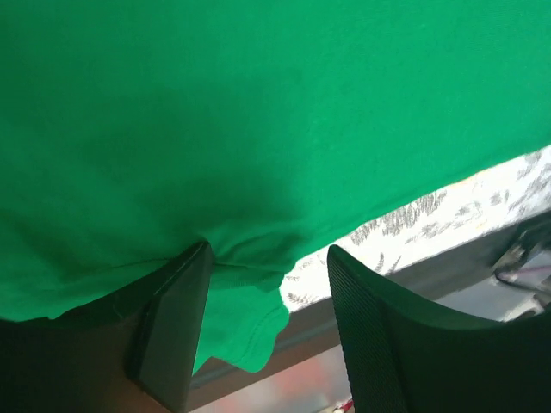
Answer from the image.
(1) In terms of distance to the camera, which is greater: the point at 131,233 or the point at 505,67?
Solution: point at 505,67
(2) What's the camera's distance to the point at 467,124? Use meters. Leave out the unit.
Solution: 0.168
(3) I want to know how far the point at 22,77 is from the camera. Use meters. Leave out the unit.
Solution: 0.083
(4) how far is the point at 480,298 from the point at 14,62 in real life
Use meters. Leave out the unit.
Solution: 0.549
